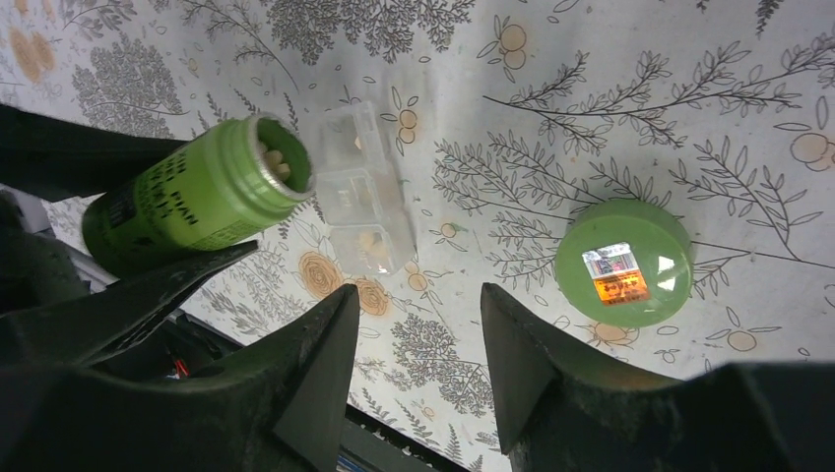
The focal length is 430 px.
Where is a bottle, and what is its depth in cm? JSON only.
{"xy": [227, 186], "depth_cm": 16.9}
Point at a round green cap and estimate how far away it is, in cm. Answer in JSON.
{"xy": [621, 261], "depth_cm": 16.1}
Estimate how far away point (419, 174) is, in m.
0.215
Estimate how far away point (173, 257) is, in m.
0.193
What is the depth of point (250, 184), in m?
0.171
